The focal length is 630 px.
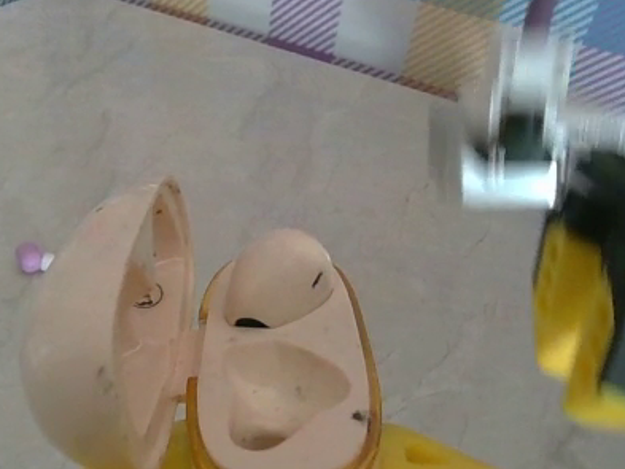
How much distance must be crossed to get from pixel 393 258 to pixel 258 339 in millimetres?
379

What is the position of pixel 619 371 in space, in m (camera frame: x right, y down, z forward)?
(0.099, 0.044, 0.204)

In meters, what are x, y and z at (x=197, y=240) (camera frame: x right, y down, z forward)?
(-0.080, 0.004, 0.434)

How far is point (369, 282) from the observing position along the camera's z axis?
0.429m

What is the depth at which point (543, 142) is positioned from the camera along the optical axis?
193 millimetres

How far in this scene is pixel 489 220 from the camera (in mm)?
510

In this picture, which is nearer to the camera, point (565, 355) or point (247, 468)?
point (247, 468)

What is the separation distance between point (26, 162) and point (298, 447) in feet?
1.550

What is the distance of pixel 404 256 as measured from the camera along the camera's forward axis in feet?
1.498

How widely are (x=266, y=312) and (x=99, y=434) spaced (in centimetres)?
2.9

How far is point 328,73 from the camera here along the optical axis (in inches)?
26.99

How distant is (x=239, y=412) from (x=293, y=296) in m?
0.019

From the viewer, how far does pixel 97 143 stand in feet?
1.675

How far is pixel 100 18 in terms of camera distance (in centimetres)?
72.0

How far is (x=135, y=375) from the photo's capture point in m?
0.073

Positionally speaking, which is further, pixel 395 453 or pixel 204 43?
pixel 204 43

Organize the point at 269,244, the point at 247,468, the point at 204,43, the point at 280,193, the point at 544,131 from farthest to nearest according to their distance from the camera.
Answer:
the point at 204,43
the point at 280,193
the point at 544,131
the point at 269,244
the point at 247,468
